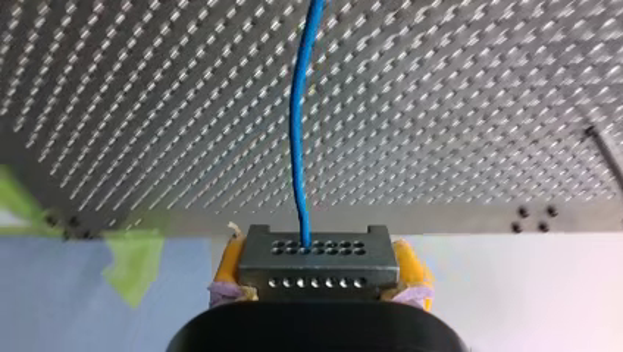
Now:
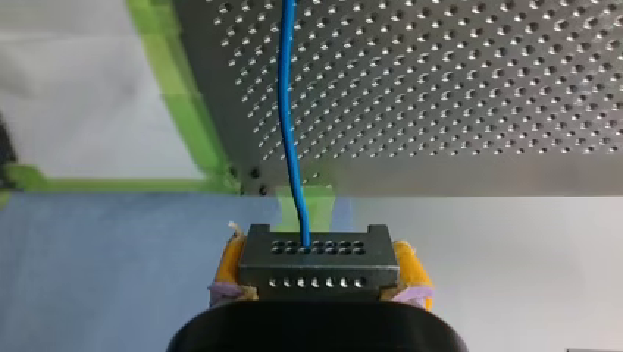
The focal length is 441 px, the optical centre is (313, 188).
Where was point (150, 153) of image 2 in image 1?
out of view
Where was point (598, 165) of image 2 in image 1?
[385, 213]
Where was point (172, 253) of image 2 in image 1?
[13, 291]
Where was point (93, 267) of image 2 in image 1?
out of view
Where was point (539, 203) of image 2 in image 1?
hidden
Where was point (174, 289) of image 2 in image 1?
[18, 327]
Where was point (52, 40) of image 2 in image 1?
out of view
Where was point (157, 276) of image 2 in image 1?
out of view
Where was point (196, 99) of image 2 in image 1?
out of view
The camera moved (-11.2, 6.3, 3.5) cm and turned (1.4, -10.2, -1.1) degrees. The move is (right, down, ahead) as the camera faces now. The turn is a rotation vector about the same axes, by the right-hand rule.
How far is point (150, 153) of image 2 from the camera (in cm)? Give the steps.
Same point in image 1: out of view, so can't triangulate
Depth by eye ≈ 52.7 cm
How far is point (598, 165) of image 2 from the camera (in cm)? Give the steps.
Same point in image 1: (385, 213)
Lens distortion: small
With the camera's turn undone = (385, 213) rotated by (-1.4, 10.2, 1.1) degrees = (468, 228)
Disparity in x = 468 - 598 = -130 px
Pixels from centre = 468 - 313 = 155 px
Depth = (focal length · move right - pixels from centre · move ahead) / disparity = (441 · (-11.2) - 155 · 3.5) / (-130) = (-4939.2 - 542.5) / (-130) = -5481.7 / (-130) = 42.2 cm
